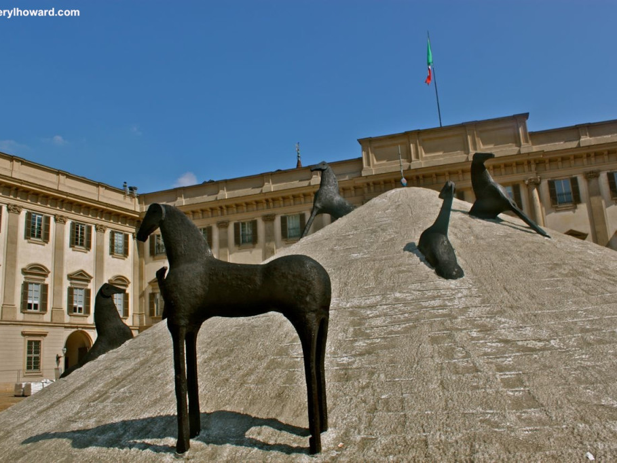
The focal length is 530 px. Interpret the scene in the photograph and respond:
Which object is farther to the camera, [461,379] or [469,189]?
[469,189]

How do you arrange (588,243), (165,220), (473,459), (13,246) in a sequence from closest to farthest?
(473,459) → (165,220) → (588,243) → (13,246)

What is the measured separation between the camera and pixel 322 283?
552cm

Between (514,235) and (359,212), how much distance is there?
5.43 m

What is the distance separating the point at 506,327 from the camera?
25.9 ft

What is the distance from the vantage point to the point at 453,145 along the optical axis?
36094mm

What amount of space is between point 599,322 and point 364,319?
3.52 metres

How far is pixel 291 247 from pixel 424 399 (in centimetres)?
960

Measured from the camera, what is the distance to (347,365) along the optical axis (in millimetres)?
7374

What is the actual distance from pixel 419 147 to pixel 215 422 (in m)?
32.4

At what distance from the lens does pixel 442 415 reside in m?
5.81

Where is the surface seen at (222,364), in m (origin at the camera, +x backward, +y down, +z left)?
(-8.34, 2.08, 1.35)

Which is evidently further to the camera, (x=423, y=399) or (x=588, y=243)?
(x=588, y=243)

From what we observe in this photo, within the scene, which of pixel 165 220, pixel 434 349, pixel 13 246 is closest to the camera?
pixel 165 220

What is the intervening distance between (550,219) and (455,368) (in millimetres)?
29061

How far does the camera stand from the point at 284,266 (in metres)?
5.57

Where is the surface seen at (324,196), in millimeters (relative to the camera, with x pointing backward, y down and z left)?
(-17730, -1163, -543)

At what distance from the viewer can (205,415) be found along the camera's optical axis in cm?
663

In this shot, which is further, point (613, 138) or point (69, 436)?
point (613, 138)

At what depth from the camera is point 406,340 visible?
7799 millimetres

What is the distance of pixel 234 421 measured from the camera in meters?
6.38

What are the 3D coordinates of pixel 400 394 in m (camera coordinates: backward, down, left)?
(-6.38, 1.95, -1.11)

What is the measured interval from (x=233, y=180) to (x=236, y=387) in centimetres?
3439
